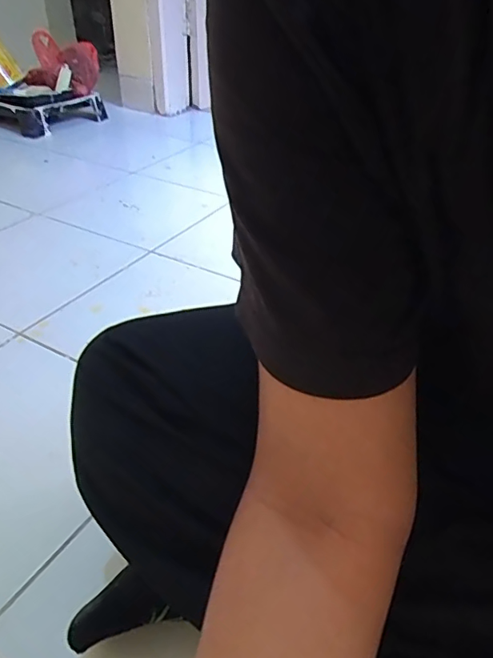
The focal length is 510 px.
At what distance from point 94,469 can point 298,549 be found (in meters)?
0.17

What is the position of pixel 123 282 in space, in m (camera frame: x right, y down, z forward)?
(-0.203, -0.077, 0.841)

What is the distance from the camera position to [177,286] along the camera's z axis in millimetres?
865

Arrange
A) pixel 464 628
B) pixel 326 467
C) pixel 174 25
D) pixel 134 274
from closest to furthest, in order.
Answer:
pixel 326 467
pixel 464 628
pixel 134 274
pixel 174 25

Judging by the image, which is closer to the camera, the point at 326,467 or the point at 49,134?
the point at 326,467

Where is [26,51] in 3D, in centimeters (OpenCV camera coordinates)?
(-58.5, -73.6, 135.5)

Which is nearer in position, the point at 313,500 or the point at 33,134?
the point at 313,500

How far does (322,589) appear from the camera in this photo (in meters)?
0.24

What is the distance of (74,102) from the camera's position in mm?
1391

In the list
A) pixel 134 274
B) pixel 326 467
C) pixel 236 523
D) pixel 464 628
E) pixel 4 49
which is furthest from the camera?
pixel 4 49

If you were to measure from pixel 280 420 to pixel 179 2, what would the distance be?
1513 millimetres

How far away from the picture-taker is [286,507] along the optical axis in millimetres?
261

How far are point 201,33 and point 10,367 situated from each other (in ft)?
4.10

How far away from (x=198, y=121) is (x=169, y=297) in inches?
40.06

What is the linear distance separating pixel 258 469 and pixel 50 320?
0.57 m

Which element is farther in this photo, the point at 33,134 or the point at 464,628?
the point at 33,134

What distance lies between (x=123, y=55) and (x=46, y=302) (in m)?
0.83

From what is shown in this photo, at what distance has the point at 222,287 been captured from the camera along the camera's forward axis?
90.5 centimetres

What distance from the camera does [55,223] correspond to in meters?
1.05

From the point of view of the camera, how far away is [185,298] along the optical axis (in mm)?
867

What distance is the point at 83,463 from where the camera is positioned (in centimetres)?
35.6

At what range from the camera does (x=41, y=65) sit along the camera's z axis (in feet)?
4.56

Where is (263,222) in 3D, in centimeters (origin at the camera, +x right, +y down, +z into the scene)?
(0.8, -4.7, 22.4)
